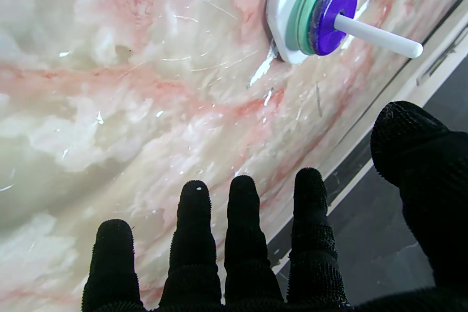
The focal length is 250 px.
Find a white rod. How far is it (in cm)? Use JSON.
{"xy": [372, 34], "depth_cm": 17.5}
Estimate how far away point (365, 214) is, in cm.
51.0
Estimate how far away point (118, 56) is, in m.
0.126
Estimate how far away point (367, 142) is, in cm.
57.3
